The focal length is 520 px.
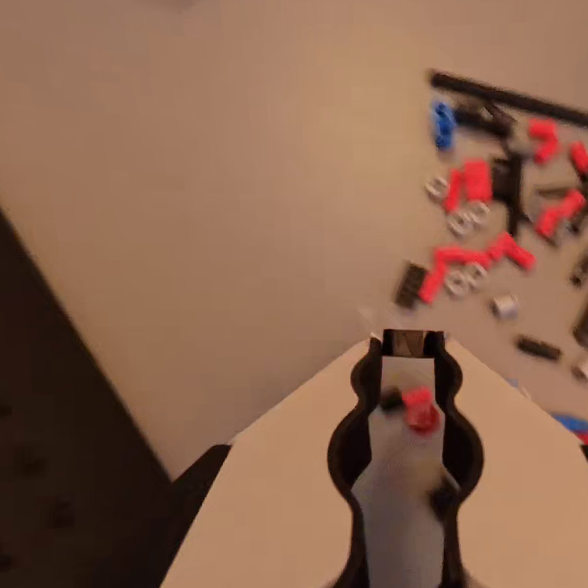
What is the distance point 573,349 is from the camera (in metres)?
0.17

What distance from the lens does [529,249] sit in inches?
7.26

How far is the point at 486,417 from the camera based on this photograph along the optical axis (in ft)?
0.30

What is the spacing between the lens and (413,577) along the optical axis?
0.531 feet

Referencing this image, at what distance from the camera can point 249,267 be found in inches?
8.22

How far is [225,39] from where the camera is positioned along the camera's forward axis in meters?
0.24

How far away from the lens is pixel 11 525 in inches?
7.09

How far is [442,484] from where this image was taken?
0.551ft

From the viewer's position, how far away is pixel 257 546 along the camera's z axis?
7.2cm
